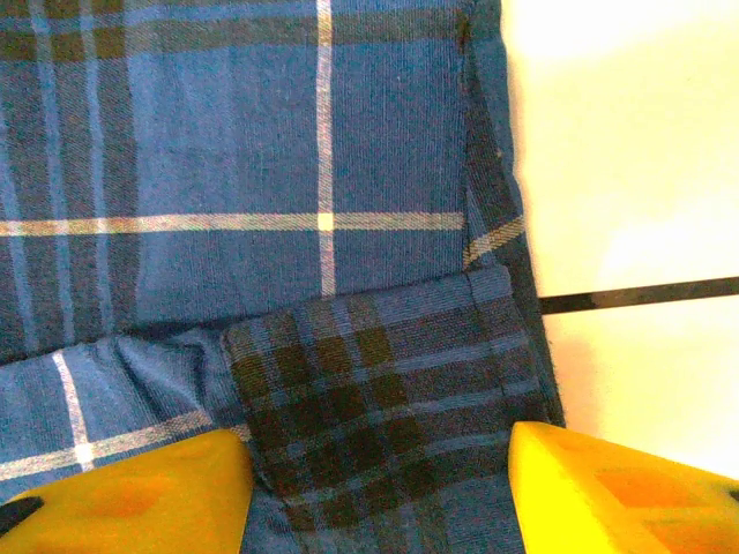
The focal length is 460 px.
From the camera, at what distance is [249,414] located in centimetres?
9.6

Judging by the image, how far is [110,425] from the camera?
98 millimetres

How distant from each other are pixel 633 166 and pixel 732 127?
0.80 inches

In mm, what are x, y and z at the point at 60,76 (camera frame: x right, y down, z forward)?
(-71, -47, 104)

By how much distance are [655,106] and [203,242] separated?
0.332 ft

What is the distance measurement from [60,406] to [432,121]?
0.102 m

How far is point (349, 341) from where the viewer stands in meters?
0.097

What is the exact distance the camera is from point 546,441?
79 millimetres

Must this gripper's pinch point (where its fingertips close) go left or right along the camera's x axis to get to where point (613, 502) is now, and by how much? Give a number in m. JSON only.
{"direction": "right", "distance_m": 0.031}

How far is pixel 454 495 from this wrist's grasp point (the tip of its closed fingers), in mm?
20

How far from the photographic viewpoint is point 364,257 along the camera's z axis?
0.101 m

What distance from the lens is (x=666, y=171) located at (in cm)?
9.5

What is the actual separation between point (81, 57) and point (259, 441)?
96 millimetres

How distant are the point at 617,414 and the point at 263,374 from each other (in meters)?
0.078

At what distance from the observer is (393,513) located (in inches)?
3.84

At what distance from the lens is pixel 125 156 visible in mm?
104

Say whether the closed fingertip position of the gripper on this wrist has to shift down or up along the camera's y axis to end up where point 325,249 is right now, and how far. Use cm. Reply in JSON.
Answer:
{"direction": "up", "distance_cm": 4.1}

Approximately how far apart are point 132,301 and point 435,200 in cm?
7.4

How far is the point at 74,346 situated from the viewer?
103 millimetres

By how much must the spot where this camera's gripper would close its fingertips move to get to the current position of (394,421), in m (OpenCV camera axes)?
(0.003, -0.004, 0.005)

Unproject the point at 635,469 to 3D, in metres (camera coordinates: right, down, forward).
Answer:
(0.041, 0.029, 0.070)

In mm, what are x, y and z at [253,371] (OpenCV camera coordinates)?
(-24, 19, 96)
